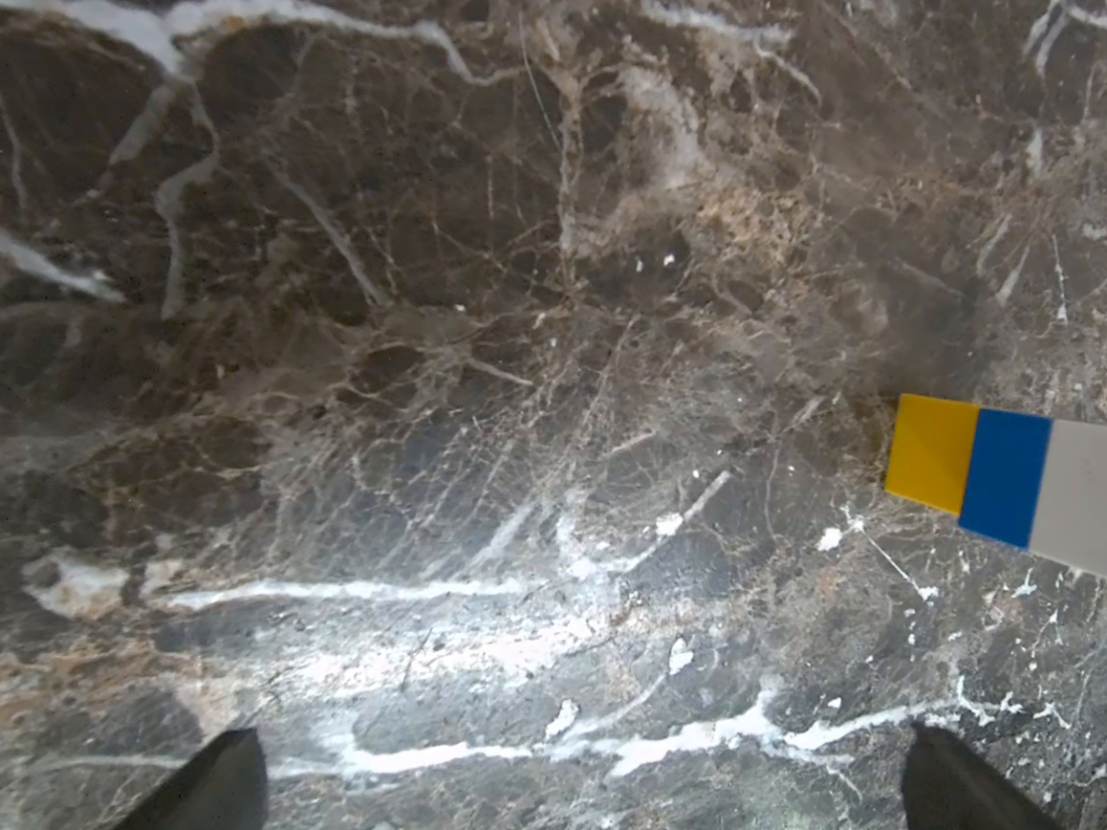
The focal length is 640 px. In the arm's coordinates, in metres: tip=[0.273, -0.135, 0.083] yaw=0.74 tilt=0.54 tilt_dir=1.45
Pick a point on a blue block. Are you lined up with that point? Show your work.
Blue block: pixel (1008, 437)
Where the gripper would land: (462, 583)
Offset right in the image ≈ 0.135 m
Offset up in the image ≈ 0.032 m
Image right, in the arm's axes = (cos(yaw), sin(yaw)) = (cos(0.74), sin(0.74)) = (0.738, 0.674)
Image up, in the arm's axes = (-sin(yaw), cos(yaw)) = (-0.674, 0.738)
Move = offset right × image right + offset up × image up = 0.135 × (0.738, 0.674) + 0.032 × (-0.674, 0.738) = (0.078, 0.115) m
New position = tip + move = (0.273, -0.135) + (0.078, 0.115) = (0.351, -0.020) m
Distance to move = √(0.078² + 0.115²) = 0.139 m
Lined up (within 0.02 m)? 0.139 ≥ 0.02, so no
